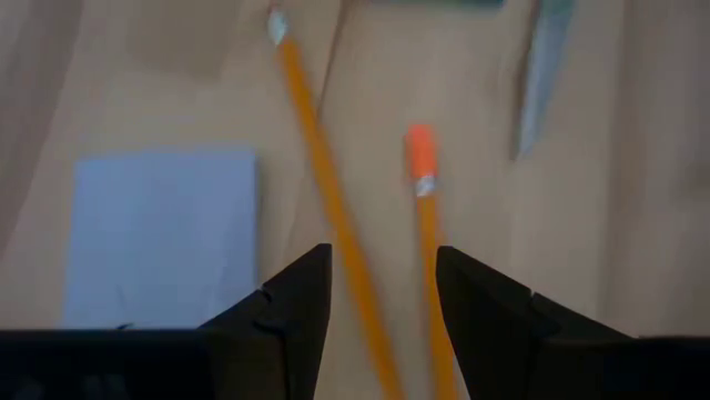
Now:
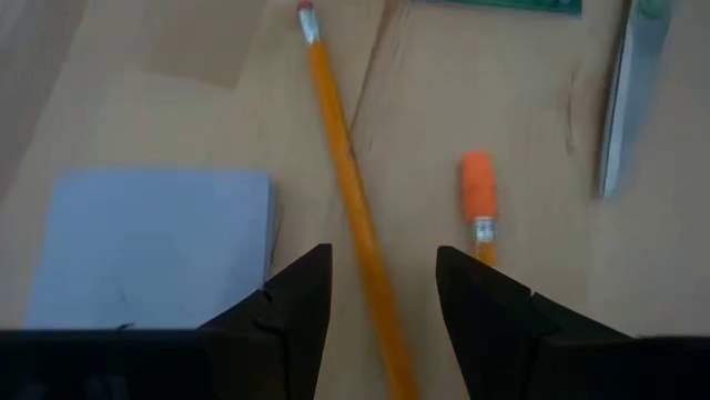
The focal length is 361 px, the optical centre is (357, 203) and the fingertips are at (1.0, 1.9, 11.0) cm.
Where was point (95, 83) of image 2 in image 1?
[100, 77]
